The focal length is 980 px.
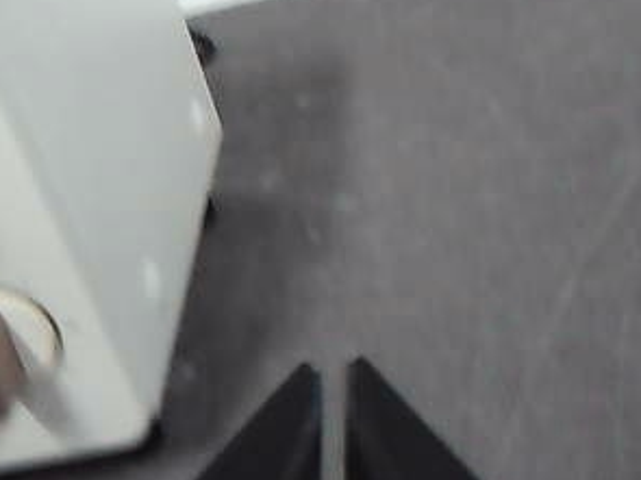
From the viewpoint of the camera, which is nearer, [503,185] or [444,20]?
[503,185]

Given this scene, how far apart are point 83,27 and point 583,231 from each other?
21.1 centimetres

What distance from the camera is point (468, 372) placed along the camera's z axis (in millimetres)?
348

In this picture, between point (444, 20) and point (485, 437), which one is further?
point (444, 20)

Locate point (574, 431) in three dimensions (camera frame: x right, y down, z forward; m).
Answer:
(0.080, 0.060, 0.315)

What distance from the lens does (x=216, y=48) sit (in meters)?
0.66

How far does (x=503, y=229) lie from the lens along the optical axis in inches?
16.15

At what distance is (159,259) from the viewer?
35.6 centimetres

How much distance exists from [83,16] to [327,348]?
152 millimetres

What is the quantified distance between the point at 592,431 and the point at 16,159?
19.2cm

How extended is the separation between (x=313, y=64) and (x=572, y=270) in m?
0.27

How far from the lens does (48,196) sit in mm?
273

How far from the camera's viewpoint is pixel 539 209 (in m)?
0.42

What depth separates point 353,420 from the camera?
104 mm

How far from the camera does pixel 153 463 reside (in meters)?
0.35

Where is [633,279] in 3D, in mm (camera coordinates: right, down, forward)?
(116, 14, 366)

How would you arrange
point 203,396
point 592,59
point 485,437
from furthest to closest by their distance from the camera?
1. point 592,59
2. point 203,396
3. point 485,437

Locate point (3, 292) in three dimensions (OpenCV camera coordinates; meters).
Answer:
(-0.092, 0.015, 0.288)

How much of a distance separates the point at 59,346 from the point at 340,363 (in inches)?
4.36

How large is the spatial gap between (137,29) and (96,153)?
0.276 ft

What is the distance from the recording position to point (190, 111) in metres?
0.43

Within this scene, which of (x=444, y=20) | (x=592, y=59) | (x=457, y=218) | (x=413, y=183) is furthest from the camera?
(x=444, y=20)

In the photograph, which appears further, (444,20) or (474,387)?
(444,20)
